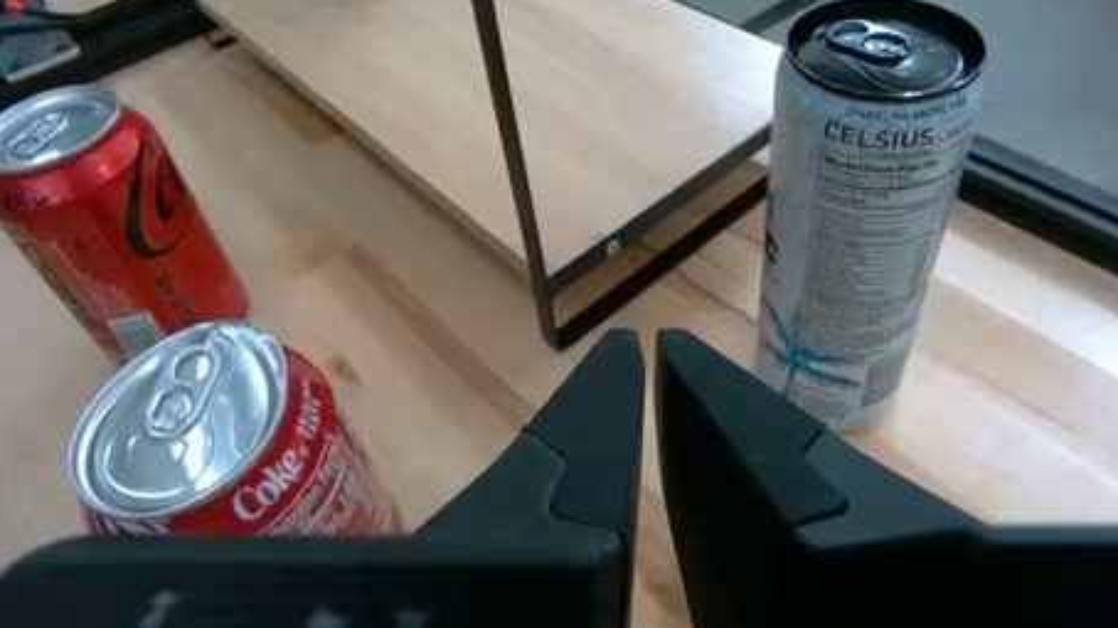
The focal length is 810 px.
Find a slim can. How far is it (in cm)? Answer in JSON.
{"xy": [880, 57], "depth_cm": 21.8}
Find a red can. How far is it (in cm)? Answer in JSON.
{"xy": [87, 200], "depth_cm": 29.3}
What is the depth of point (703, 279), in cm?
37.6
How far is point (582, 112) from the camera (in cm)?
40.6
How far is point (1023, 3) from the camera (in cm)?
206.4
